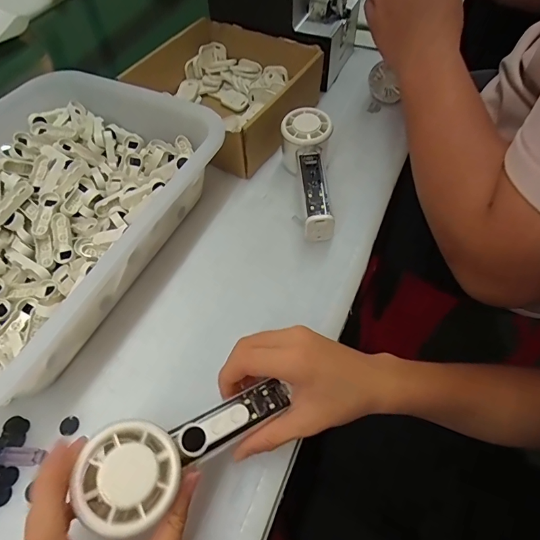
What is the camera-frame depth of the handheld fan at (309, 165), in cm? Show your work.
Edge pixels: (307, 107), (309, 241)
True size across the line of sight ~ 14.8 cm
Size in pixels = sqrt((309 - 307)**2 + (241 - 107)**2) = 134 px
Focal length ~ 380 px
Distance = focal length * true size / size in pixels = 380 * 14.8 / 134 = 42.0 cm
